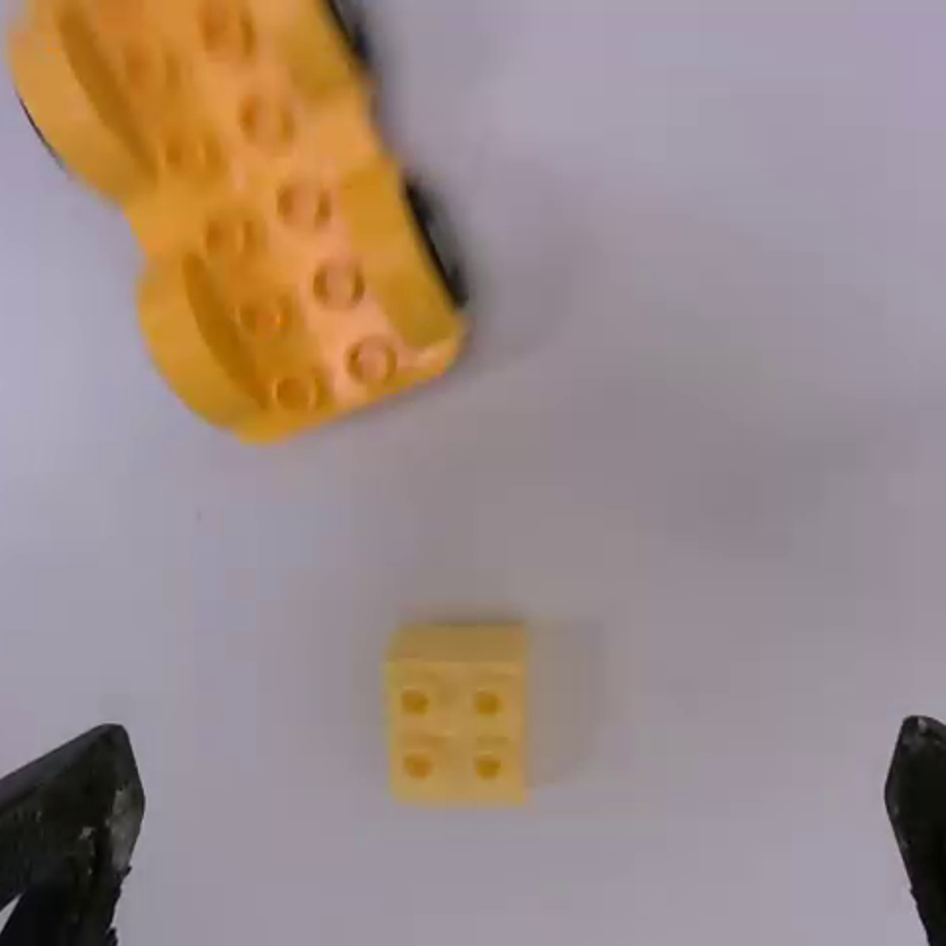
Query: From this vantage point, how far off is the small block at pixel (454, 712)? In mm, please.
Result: Approximately 168 mm.
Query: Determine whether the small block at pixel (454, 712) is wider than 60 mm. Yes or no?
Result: No.
